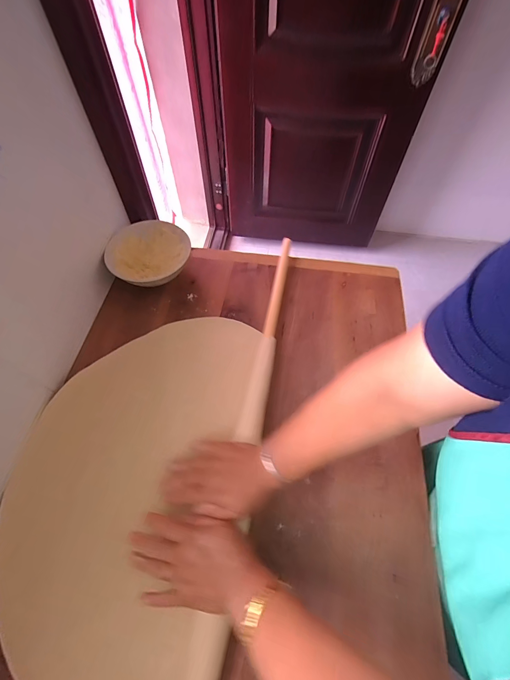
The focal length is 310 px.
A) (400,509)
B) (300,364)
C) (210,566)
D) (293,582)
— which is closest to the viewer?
(210,566)

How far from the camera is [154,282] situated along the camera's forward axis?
22.88 inches

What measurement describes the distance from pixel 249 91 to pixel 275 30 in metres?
0.293

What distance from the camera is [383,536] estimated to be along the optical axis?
0.434 m

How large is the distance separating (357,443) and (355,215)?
1635 mm

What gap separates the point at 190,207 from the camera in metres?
1.739

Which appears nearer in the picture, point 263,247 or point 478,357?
point 478,357

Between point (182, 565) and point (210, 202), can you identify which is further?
point (210, 202)

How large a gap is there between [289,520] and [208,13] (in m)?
1.505

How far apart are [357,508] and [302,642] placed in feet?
0.725

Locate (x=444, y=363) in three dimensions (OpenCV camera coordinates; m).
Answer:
(0.141, 0.018, 0.232)

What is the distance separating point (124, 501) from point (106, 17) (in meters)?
1.323

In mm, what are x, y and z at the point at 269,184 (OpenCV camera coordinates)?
(67, -725, 1460)

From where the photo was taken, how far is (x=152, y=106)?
4.400 ft

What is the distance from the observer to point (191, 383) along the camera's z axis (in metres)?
0.560

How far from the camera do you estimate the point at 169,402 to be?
545 mm

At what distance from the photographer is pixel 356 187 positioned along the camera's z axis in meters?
1.537

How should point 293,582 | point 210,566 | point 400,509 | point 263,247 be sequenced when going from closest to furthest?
point 210,566
point 293,582
point 400,509
point 263,247

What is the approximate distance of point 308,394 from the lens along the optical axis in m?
0.535

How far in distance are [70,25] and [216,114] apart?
3.339ft

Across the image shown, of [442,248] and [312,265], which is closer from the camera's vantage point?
[312,265]

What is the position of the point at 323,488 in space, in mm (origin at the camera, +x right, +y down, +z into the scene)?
(98, 214, 452)

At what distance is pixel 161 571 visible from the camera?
1.203 ft
